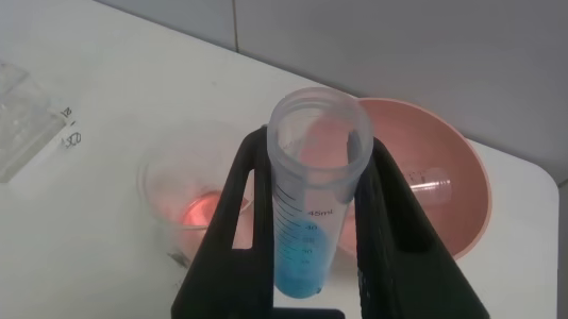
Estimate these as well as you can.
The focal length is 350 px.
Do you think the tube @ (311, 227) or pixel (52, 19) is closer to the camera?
The tube @ (311, 227).
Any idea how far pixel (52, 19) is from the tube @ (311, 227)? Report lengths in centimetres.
~50.0 centimetres.
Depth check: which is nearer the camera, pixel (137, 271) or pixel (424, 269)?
Pixel (424, 269).
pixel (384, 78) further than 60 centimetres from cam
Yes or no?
No.
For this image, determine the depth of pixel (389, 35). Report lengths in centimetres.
~32.8 centimetres.
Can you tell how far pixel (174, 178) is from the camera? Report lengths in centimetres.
~33.3 centimetres.
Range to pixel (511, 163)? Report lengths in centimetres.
~36.7 centimetres.
